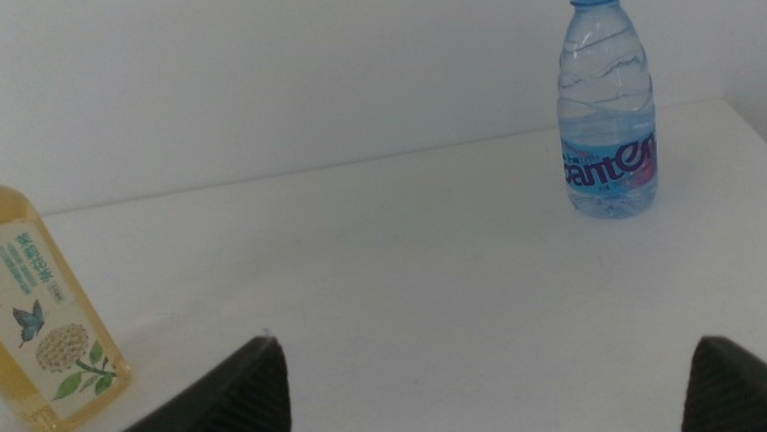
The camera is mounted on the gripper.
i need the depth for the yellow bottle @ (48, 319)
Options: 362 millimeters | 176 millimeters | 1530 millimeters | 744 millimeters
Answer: 362 millimeters
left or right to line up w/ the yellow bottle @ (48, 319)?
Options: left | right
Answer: left
